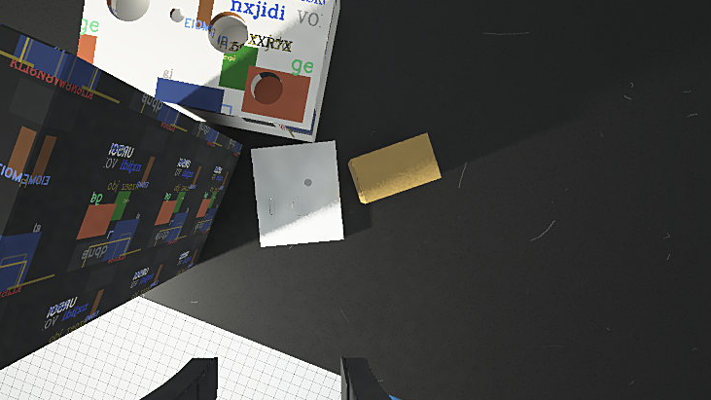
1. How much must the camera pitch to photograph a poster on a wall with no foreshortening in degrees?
86 deg
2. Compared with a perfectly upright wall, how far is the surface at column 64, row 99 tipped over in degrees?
0 deg
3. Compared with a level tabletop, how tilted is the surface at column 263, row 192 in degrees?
0 deg
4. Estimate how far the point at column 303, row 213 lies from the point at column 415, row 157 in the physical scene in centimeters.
12 cm
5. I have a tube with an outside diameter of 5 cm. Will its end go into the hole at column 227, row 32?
no
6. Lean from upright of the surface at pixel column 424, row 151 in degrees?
90 deg
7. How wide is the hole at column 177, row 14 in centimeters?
1 cm
